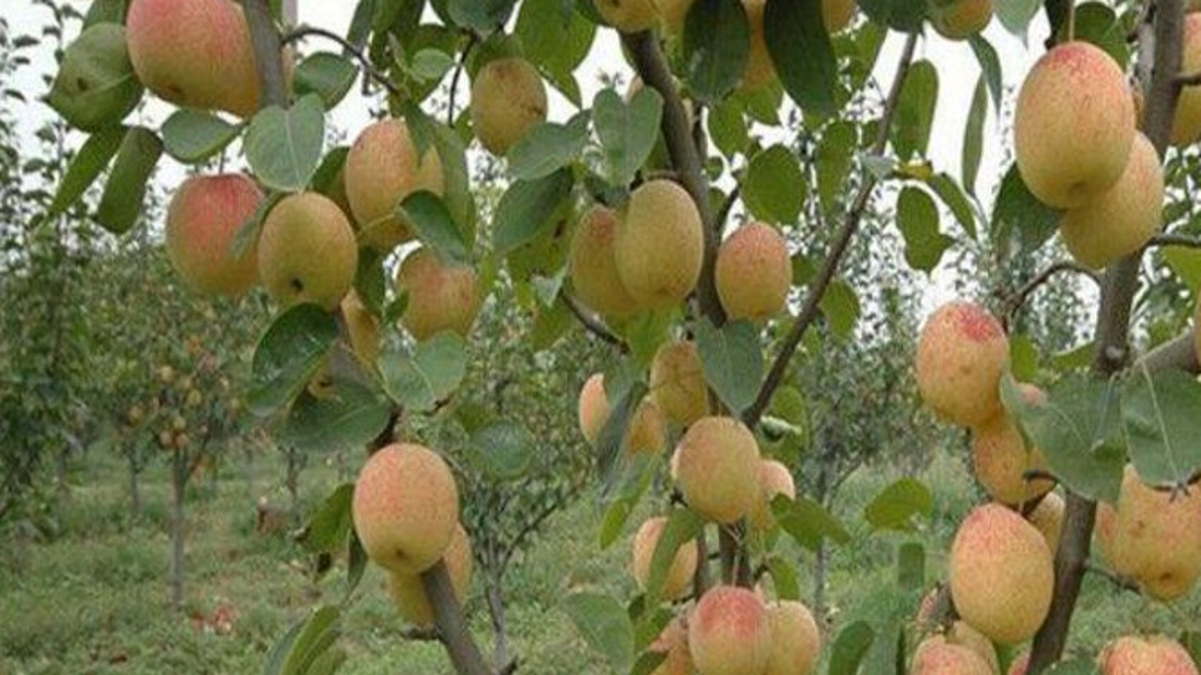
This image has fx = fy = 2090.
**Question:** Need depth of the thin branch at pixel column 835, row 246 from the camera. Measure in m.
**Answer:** 1.402 m

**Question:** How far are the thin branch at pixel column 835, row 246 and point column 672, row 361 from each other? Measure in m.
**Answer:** 0.158 m

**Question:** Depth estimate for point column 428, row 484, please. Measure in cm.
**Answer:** 125.6 cm

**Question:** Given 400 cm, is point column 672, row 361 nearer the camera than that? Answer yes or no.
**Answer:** yes

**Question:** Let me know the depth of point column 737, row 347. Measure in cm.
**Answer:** 137.4 cm

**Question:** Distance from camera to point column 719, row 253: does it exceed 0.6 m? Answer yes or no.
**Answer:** yes

